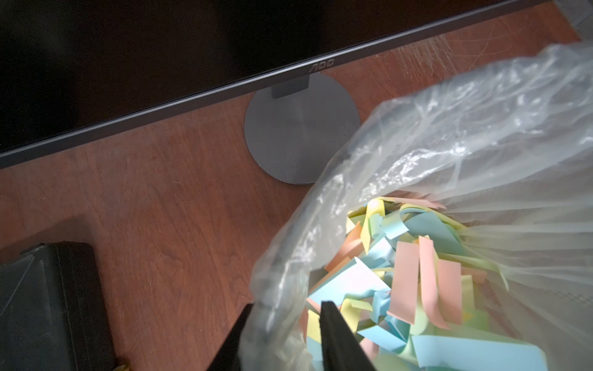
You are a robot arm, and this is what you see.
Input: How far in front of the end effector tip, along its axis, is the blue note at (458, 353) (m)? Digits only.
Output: 0.027
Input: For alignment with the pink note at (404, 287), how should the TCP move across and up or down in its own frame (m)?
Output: 0.091 right, then 0.057 down
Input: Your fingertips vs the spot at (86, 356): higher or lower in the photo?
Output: higher
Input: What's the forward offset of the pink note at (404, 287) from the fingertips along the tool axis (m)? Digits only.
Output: 0.054
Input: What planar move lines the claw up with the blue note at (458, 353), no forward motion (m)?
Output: 0.129 right, then 0.093 down
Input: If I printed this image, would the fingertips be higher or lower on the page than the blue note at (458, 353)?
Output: higher
